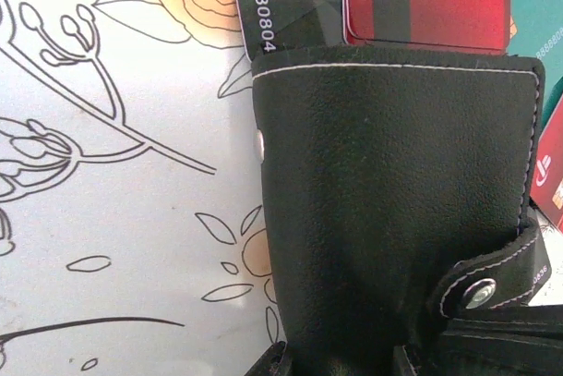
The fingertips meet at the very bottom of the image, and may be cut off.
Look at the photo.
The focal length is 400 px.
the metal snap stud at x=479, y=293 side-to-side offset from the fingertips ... Right 3.3cm
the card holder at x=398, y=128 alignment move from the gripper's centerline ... Right 1.0cm, up 5.5cm
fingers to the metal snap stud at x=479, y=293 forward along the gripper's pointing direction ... 1.2cm
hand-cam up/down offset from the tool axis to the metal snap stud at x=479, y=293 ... Up 1.3cm
